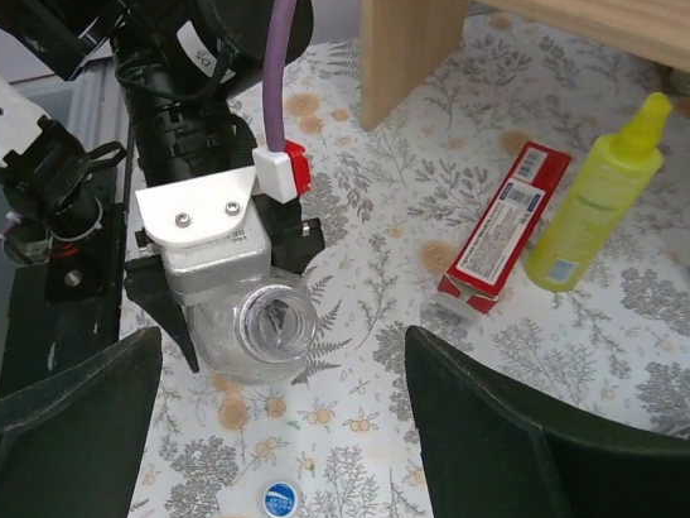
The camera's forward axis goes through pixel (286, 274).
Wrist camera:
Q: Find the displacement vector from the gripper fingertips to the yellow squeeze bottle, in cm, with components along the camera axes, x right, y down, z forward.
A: (22.9, -9.6, 18.2)
